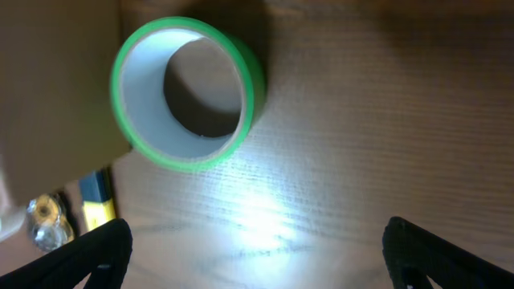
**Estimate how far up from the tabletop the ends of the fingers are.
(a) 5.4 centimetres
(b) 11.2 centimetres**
b

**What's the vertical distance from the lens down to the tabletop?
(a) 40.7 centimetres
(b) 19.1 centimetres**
b

